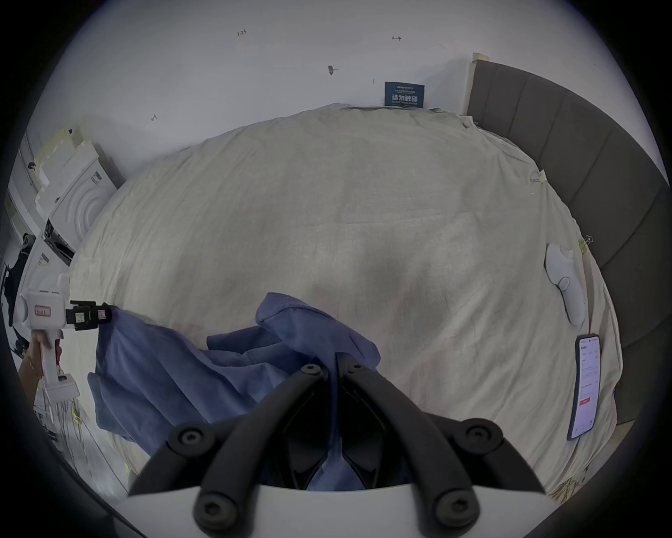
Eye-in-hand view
1. When you look at this photo, can you tell me which of the two, the spot at pixel x=421, y=165 or the spot at pixel x=417, y=249, is positioned farther away from the camera that took it?
spot at pixel x=421, y=165
2. What depth does the camera see the spot at pixel x=258, y=392 at? Answer in cm. A rough figure will do.
15
3. Is the spot at pixel x=198, y=204 less than 50 cm out from the lens?
Yes
4. Estimate depth: the spot at pixel x=432, y=347. Answer in cm. A rough figure will do.
18
5. Depth to the spot at pixel x=180, y=241, please. Answer in cm. A rough figure will do.
29
6. Find the depth of the spot at pixel x=470, y=256. Answer in cm. A rough figure will do.
22
7. Next, the distance between the spot at pixel x=180, y=241 and the spot at pixel x=421, y=165. Answer in cm. A rough figure will do.
48
